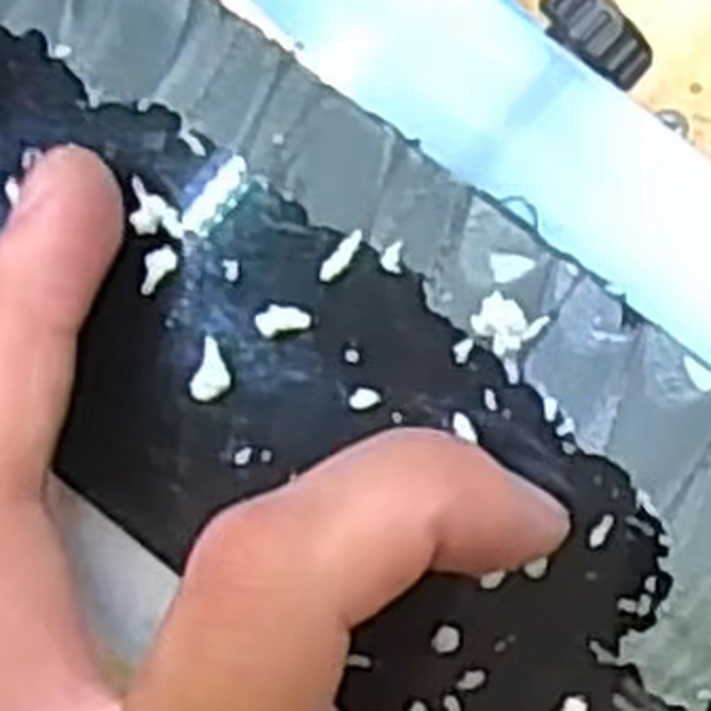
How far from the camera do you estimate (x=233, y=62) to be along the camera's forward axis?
21.0cm

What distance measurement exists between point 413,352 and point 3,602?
0.203 ft

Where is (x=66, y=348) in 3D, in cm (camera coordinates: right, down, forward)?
(-3.8, -0.1, 20.1)

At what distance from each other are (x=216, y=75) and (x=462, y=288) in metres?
0.047

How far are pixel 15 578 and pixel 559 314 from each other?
78mm

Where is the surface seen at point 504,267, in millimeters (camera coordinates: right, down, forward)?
(21, -12, 201)

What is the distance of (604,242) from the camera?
199 mm

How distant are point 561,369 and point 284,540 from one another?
4.9 cm

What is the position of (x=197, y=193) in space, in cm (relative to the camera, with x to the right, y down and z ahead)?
(-2.2, -2.3, 21.2)

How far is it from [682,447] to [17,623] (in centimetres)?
8.9

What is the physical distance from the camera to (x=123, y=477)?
21.9cm

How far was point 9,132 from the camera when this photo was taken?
8.64 inches

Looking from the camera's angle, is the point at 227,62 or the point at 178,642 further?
the point at 227,62

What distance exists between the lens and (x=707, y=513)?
194 millimetres

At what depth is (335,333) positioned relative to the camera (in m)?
0.208

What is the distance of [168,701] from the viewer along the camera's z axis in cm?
17.3

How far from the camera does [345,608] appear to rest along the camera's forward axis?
0.173 meters

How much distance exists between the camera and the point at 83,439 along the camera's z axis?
0.218m
